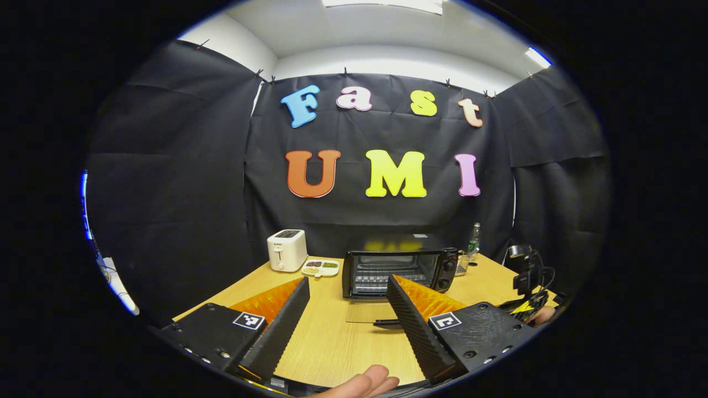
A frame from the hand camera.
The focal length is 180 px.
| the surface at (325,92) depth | 89.3 centimeters |
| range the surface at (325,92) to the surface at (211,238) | 113.3 centimeters |
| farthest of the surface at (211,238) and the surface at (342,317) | the surface at (211,238) |
